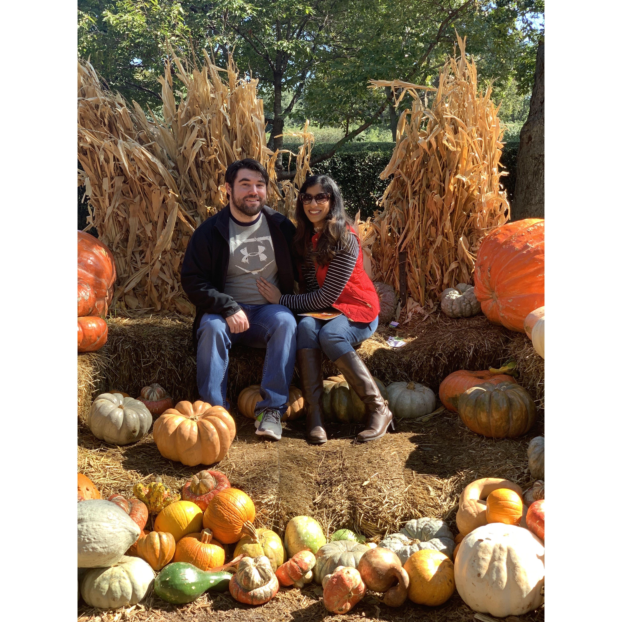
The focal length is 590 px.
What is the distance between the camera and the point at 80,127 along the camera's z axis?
4.54m

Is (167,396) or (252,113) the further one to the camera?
(252,113)

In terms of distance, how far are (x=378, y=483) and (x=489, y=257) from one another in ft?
6.95

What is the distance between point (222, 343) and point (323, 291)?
28.6 inches

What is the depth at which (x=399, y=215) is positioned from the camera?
16.7 ft

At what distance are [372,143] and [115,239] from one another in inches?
694

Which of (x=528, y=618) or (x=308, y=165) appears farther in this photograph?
(x=308, y=165)

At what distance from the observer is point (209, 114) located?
4605mm

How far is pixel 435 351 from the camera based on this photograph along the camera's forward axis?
434cm

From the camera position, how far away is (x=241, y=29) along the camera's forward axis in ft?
43.1

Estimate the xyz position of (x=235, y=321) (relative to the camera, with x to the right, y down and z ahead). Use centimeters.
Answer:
(-47, 7, 367)

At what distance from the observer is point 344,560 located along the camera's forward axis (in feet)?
8.10

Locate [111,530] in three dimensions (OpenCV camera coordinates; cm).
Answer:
(-78, 86, 229)

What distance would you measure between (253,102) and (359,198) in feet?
24.5

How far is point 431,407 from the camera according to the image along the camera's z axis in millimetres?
4062

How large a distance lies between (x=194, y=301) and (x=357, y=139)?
1258 centimetres

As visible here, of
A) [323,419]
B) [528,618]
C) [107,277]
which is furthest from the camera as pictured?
[107,277]

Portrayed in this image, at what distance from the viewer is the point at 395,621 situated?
2.27 m

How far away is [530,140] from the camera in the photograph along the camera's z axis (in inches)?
272

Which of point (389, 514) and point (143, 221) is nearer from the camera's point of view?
point (389, 514)

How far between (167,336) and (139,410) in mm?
847

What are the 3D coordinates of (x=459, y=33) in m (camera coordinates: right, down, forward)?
(2.93, -5.45, 11.55)

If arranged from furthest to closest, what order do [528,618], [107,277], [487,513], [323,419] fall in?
[107,277], [323,419], [487,513], [528,618]
